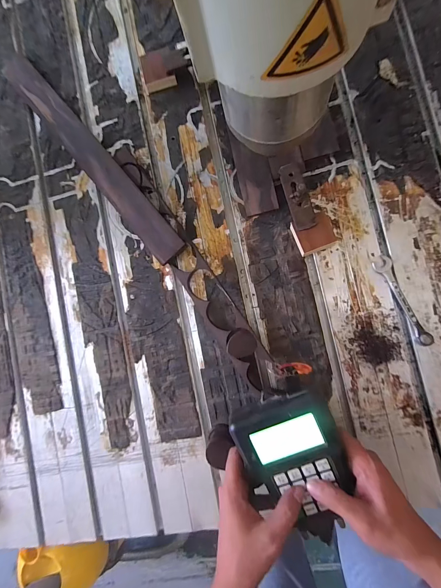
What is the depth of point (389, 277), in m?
0.37
